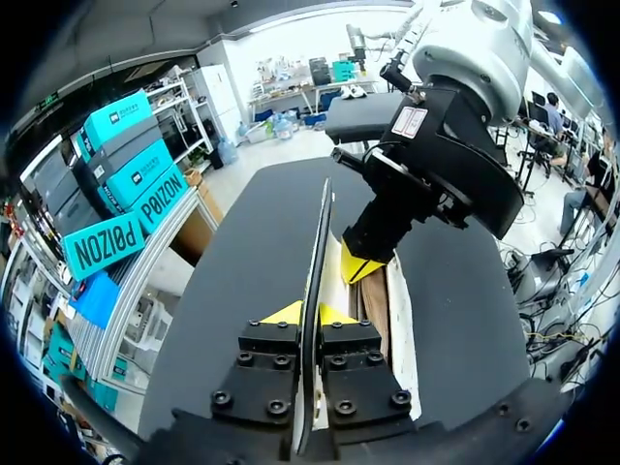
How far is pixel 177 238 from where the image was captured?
3.411ft

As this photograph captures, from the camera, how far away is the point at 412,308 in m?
0.284

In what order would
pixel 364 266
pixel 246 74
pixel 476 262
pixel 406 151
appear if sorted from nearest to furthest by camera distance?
pixel 406 151 → pixel 364 266 → pixel 476 262 → pixel 246 74

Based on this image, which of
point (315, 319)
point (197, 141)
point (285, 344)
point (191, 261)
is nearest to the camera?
point (285, 344)

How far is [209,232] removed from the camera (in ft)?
3.578

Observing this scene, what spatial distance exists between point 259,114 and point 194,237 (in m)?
3.857

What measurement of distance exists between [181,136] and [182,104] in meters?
0.608

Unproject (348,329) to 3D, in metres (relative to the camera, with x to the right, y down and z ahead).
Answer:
(0.017, 0.045, 0.084)

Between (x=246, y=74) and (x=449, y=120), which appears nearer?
(x=449, y=120)

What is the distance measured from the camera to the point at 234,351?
0.294m

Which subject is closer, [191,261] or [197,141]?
[191,261]

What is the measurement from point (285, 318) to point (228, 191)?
2.726m

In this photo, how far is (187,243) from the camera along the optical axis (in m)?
1.085

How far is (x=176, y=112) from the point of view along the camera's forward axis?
2.481 m

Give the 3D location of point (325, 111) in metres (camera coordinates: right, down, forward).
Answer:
(0.335, -2.433, 3.678)

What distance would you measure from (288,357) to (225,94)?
4.556 meters

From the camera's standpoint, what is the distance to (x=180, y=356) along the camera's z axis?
11.44 inches

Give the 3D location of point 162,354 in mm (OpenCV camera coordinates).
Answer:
(-318, 266, 296)

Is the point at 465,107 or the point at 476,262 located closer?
the point at 465,107

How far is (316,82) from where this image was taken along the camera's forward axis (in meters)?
3.424

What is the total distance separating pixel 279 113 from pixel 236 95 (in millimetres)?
1148

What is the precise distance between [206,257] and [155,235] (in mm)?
407

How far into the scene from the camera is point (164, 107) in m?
2.082
